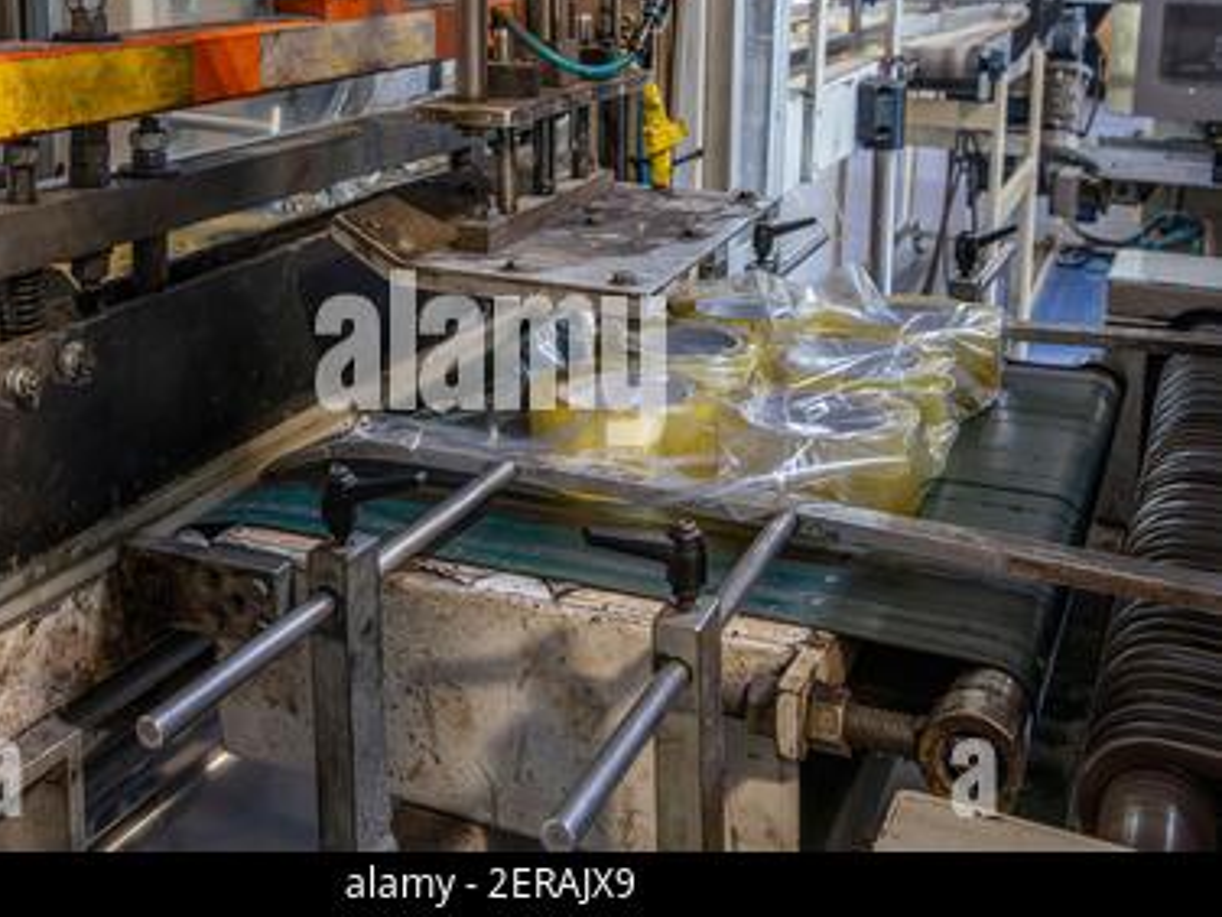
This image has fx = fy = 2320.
Figure out the length of the transparent plastic wrap @ x=742, y=395. Give it in m.

0.4

Test: the metal rod @ x=232, y=674 width greater than 0.03m? Reply YES or NO.

NO

i need the depth for the transparent plastic wrap @ x=742, y=395
Give it in m.

1.4

In this image, which is closer: the wrapped yellow product @ x=830, y=450 or the metal rod @ x=232, y=674?

metal rod

Measure the wrapped yellow product @ x=830, y=450 to the metal rod @ x=232, y=674, straight line. Give it in m.

0.4

